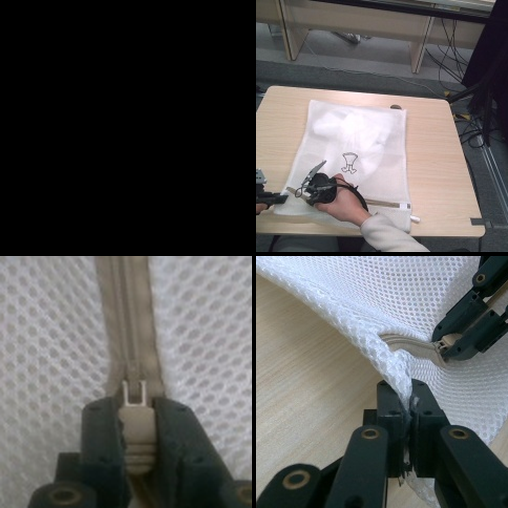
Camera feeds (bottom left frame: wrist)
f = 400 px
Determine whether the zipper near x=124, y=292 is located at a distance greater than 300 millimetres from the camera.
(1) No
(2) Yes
1
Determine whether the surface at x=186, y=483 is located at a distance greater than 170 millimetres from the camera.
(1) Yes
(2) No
2
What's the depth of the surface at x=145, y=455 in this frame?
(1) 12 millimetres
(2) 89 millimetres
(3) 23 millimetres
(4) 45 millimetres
2
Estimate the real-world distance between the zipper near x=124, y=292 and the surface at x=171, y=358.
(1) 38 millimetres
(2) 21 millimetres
2
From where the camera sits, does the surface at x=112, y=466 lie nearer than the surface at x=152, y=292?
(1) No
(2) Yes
2
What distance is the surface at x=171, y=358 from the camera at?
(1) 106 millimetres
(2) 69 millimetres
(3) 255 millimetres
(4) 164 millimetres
1
